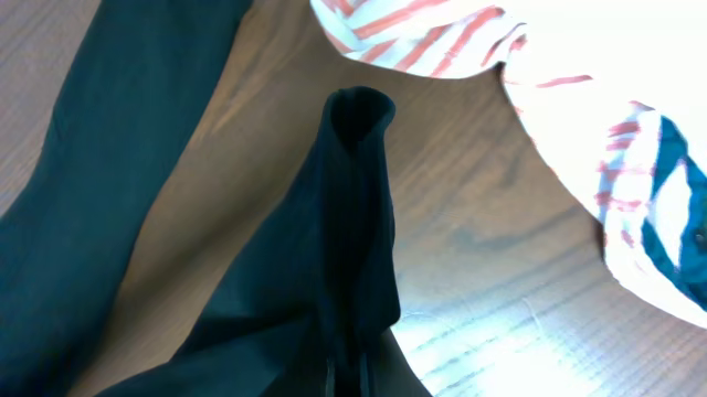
Quick one: the surface at (401, 188) or the surface at (165, 315), which is farther out from the camera? Reply in plain English. -> The surface at (165, 315) lies farther out.
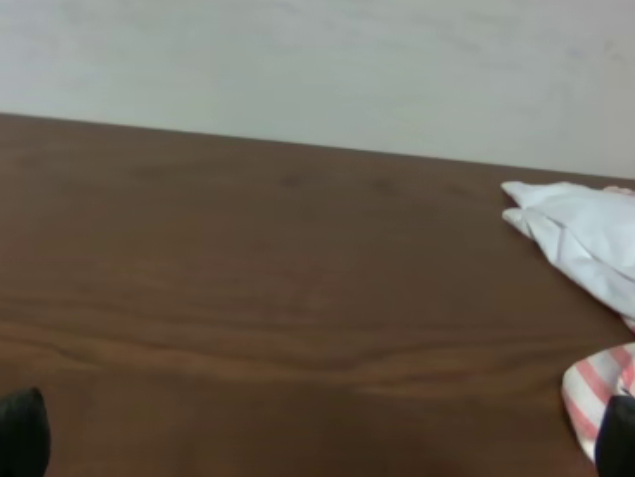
Quick one: the surface at (496, 343) or the surface at (183, 94), which is farther out from the camera? Reply in plain English. -> The surface at (183, 94) lies farther out.
